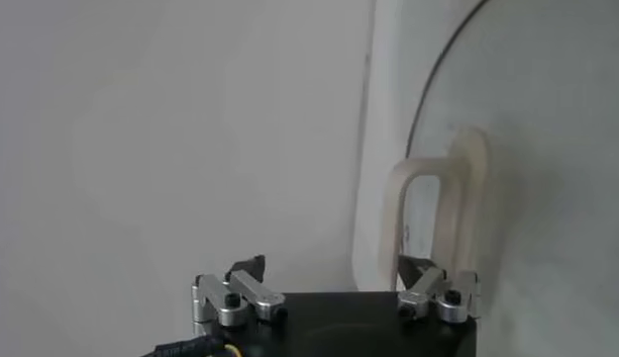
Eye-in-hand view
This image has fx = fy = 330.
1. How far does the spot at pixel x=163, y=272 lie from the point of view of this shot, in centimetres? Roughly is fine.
I'd say 55 cm.
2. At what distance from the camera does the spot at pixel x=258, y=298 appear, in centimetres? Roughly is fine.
Close to 16 cm.
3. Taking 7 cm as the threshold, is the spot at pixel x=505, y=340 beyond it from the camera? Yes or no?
yes
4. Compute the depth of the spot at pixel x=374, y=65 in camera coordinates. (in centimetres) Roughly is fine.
I'd say 44 cm.
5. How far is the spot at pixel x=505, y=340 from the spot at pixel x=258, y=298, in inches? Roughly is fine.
My estimate is 5 in.
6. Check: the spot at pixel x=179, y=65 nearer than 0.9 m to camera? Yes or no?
yes
